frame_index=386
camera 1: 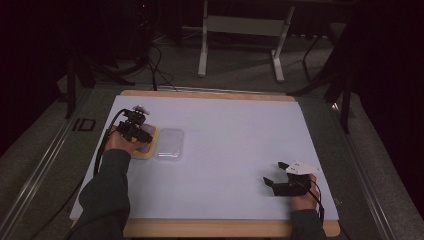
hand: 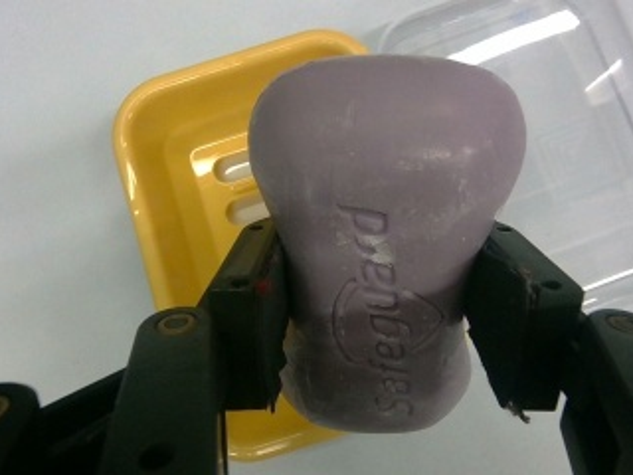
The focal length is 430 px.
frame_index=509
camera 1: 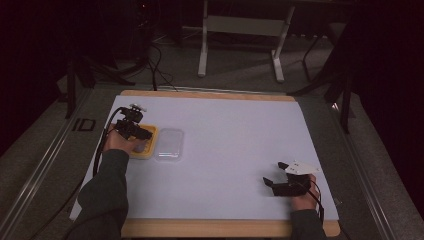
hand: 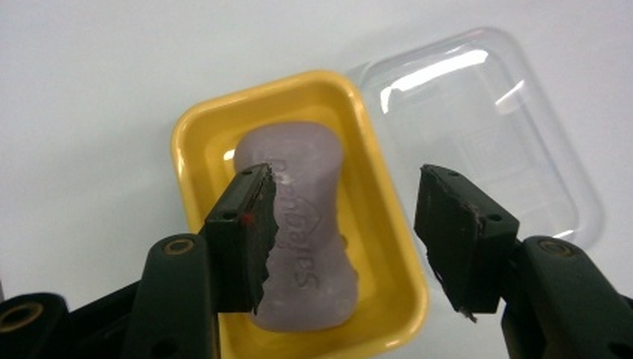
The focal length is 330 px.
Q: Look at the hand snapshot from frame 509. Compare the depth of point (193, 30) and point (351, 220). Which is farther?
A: Point (193, 30)
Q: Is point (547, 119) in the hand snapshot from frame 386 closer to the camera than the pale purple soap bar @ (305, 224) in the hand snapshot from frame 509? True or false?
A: False
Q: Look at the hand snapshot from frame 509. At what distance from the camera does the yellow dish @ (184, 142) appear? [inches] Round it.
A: 6 inches
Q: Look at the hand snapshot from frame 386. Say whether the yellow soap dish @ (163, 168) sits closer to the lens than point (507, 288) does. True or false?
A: False
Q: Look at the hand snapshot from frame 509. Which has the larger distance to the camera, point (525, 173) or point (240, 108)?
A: Point (525, 173)
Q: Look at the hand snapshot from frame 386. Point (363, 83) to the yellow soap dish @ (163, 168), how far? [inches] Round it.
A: 4 inches
